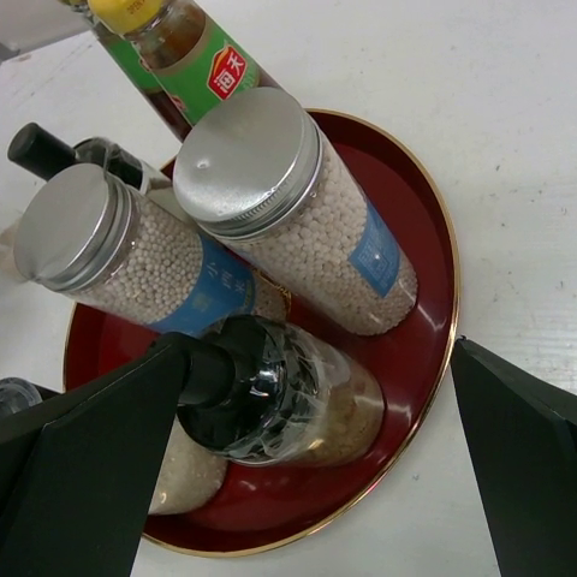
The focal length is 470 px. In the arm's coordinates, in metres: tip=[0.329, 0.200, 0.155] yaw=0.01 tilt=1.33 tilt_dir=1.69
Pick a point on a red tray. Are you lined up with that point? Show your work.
Red tray: at (263, 510)
Going straight down, the gripper lands at: (415, 414)
Gap right in the image ≈ -0.099 m
Gap up in the image ≈ -0.044 m
Image right, in the arm's axes = (cos(yaw), sin(yaw)) = (cos(0.01), sin(0.01)) = (1.000, 0.010)
Image up, in the arm's axes = (-sin(yaw), cos(yaw)) = (-0.010, 1.000)
Move = gap right × image right + gap up × image up = -0.099 × (1.000, 0.010) + (-0.044) × (-0.010, 1.000) = (-0.099, -0.045) m
New position = tip + move = (0.329, 0.200) + (-0.099, -0.045) = (0.230, 0.155) m
Length of the move = √((-0.099)² + (-0.045)²) = 0.109 m
Lined up (within 0.02 m)? 0.109 ≥ 0.02, so no
